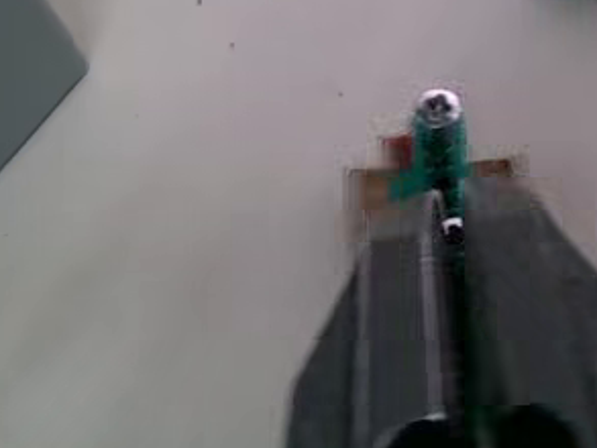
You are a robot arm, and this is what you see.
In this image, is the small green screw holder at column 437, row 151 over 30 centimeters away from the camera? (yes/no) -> No
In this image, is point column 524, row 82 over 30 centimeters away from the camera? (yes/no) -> No
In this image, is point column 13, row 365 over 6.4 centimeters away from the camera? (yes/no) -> Yes
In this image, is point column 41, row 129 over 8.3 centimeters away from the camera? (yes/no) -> Yes
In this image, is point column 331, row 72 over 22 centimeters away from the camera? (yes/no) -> No
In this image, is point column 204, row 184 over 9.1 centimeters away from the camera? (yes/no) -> Yes
